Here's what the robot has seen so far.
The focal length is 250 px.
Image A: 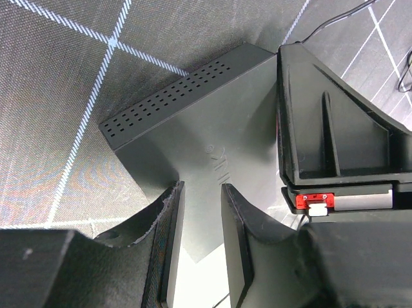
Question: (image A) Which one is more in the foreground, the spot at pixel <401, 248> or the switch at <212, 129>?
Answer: The spot at pixel <401, 248>.

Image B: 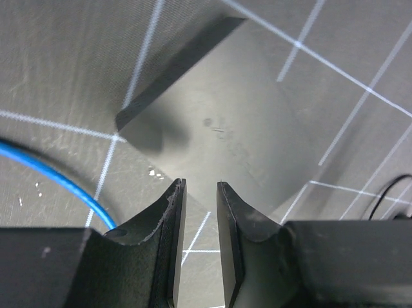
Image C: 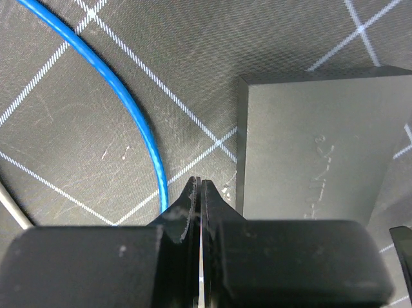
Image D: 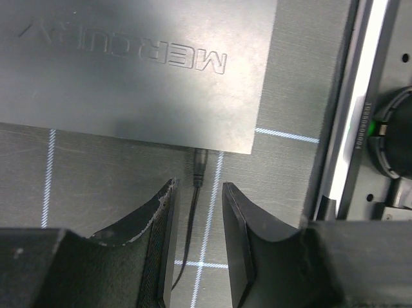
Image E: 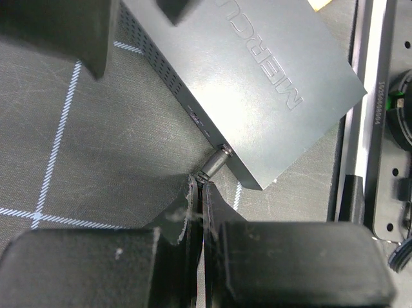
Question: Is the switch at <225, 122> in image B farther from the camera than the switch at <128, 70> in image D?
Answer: Yes.

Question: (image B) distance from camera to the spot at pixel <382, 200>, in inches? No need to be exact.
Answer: ~14 inches.

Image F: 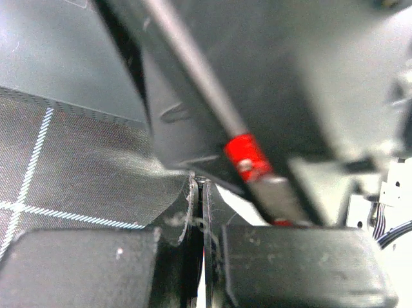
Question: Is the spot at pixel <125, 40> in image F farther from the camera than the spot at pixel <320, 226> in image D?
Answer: Yes.

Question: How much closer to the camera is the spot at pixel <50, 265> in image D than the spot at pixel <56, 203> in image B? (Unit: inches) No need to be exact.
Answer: 6 inches.

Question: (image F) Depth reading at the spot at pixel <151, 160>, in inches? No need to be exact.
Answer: ~6 inches.

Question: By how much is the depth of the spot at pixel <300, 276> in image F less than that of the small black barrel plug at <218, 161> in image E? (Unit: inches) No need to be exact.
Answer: 4 inches.

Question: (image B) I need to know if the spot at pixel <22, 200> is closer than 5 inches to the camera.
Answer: No.

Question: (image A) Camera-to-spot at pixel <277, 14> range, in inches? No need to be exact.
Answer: ~6 inches.

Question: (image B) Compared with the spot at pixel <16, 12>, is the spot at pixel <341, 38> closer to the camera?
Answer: No.

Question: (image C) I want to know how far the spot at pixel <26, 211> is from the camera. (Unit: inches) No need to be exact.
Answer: ~7 inches.

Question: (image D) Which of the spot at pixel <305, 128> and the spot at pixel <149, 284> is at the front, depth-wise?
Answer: The spot at pixel <149, 284>.

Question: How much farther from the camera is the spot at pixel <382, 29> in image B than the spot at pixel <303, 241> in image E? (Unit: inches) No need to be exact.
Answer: 7 inches.

